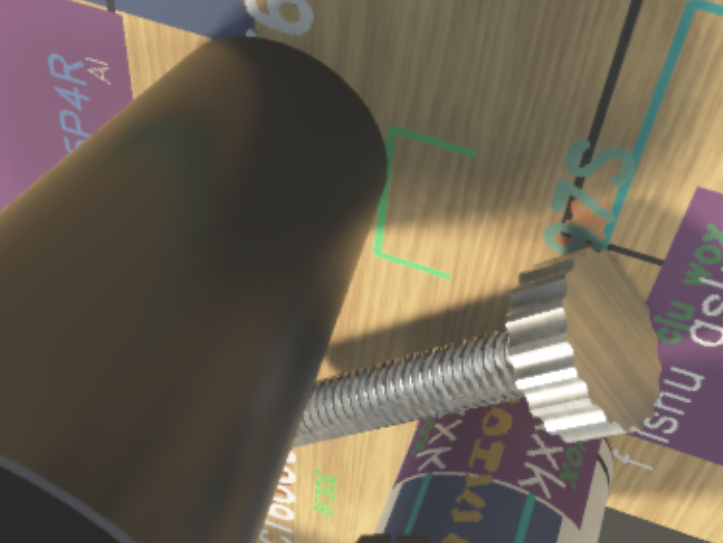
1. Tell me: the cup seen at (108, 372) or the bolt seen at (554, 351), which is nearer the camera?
the cup
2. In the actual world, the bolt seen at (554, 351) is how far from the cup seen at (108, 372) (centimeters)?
approx. 8.7 centimetres
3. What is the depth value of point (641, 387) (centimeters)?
approx. 19.7 centimetres
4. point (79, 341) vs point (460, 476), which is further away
point (460, 476)
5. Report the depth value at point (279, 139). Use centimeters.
approx. 17.8 centimetres
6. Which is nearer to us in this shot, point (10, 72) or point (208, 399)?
point (208, 399)
